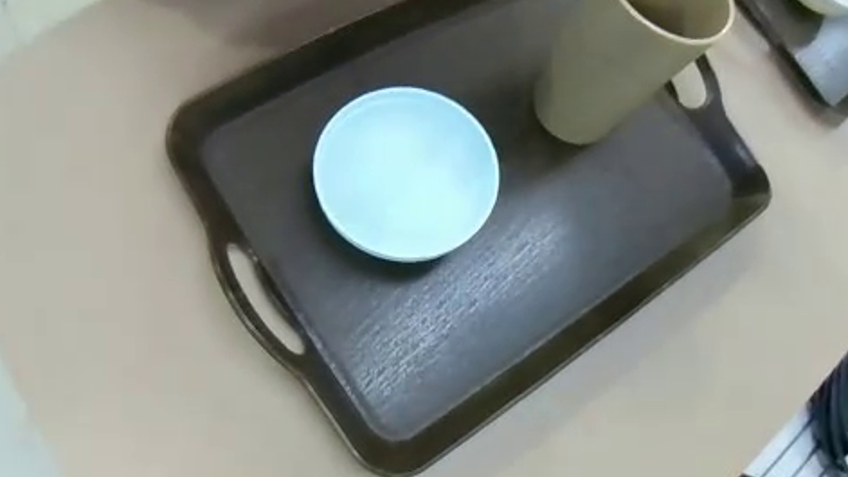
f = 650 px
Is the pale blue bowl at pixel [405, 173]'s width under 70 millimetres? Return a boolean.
False
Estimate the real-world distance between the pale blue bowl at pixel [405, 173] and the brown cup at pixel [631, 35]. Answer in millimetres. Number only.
167
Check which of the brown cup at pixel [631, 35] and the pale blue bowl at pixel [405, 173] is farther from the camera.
pale blue bowl
